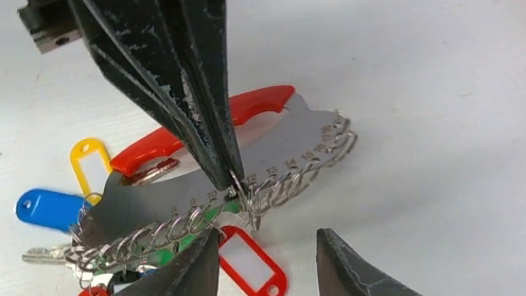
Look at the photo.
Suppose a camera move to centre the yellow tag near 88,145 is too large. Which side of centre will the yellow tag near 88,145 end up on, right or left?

Right.

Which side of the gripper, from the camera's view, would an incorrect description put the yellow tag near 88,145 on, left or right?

Right.

